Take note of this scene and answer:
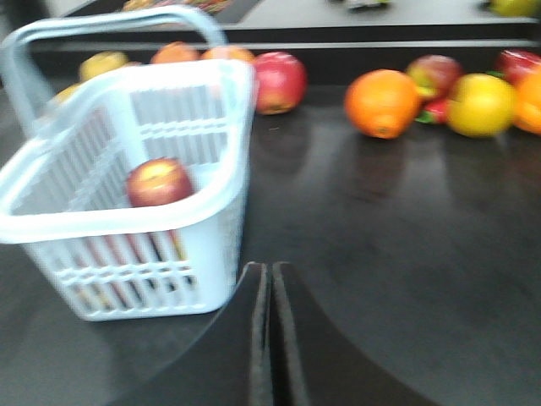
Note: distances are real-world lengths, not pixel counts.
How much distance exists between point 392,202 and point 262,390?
0.459 metres

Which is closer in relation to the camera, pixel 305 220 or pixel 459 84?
pixel 305 220

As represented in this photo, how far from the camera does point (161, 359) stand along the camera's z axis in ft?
1.203

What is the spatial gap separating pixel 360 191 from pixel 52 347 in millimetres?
368

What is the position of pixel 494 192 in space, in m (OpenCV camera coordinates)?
(0.257, 0.003, 0.491)

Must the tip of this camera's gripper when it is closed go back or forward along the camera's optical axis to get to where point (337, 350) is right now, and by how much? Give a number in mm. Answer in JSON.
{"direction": "back", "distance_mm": 46}

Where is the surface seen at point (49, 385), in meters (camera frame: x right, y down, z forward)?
(-0.191, 0.167, 0.357)

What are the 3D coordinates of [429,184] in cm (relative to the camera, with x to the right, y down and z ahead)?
(19.2, -0.6, 51.5)

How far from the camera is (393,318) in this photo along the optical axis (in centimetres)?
37.3

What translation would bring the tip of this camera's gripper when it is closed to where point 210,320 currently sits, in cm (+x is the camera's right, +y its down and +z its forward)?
(-5.9, 9.3, 27.2)

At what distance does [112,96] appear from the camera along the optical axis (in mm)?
499

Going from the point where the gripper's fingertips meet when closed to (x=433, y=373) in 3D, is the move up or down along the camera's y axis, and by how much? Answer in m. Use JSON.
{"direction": "down", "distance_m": 0.115}

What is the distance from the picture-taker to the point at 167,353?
1.216ft

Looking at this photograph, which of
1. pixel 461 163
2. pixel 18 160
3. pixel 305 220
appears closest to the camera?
pixel 18 160

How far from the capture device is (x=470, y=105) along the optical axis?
1.780 ft

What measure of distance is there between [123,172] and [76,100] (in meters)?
0.113

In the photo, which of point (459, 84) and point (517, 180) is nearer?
point (517, 180)

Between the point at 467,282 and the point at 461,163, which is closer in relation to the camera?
the point at 467,282

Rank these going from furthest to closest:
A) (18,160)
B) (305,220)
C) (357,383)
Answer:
1. (305,220)
2. (18,160)
3. (357,383)

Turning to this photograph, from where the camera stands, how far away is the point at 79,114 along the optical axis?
1.473 feet

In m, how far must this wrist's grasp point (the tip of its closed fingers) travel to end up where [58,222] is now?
0.234

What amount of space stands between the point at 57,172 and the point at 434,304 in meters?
0.372

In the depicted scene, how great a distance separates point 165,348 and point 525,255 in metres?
0.355

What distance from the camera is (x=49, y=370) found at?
0.368 m

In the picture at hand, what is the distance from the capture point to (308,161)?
58.3cm

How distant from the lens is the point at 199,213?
0.295 meters

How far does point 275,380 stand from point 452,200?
0.444 meters
